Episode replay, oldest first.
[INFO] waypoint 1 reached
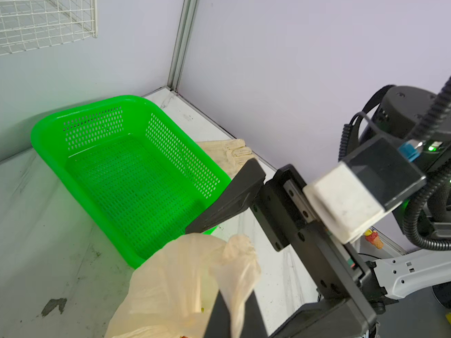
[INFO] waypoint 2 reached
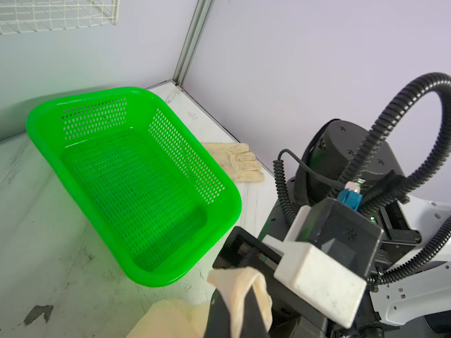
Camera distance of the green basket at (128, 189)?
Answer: About 0.505 m
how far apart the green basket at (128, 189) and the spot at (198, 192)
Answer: About 0.153 m
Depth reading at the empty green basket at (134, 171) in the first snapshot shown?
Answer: About 0.573 m
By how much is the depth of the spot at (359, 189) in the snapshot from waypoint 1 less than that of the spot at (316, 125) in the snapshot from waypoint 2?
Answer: 0.556 m
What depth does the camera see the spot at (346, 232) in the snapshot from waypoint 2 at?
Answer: About 0.108 m
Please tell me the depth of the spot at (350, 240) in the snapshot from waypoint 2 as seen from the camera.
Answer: About 0.107 m
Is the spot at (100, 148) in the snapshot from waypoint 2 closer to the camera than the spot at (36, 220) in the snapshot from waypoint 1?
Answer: No
